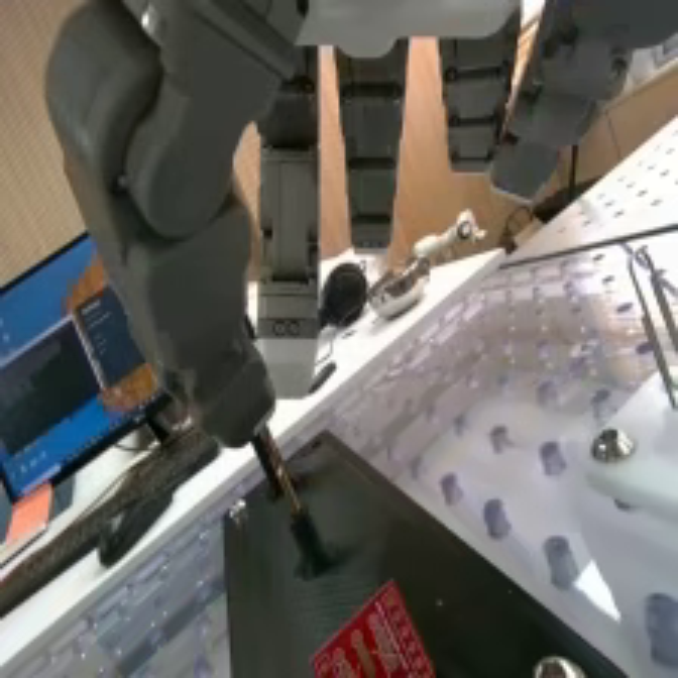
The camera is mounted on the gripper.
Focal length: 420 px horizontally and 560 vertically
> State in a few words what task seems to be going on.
Holding a thin tool to a black surface
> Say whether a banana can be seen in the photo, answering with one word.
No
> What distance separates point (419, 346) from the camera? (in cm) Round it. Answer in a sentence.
The camera is 30 centimetres from point (419, 346).
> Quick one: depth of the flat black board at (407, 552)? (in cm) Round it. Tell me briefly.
Maybe 12 centimetres.
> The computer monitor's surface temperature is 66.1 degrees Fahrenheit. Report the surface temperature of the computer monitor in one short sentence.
The monitor's surface temperature is 66.1 degrees Fahrenheit.
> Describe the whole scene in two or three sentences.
A dark grey robotic hand reaches down from the top of the view, with a thin dark rod near one fingertip pointing at a flat black surface that has a red patterned piece on it. Behind it is a white desk with a computer monitor, a keyboard and a mouse. A pale surface with rows of spots lies to the right, and wood-toned surfaces fill the background.
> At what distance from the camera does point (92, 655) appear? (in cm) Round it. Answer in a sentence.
The camera is 21 centimetres from point (92, 655).
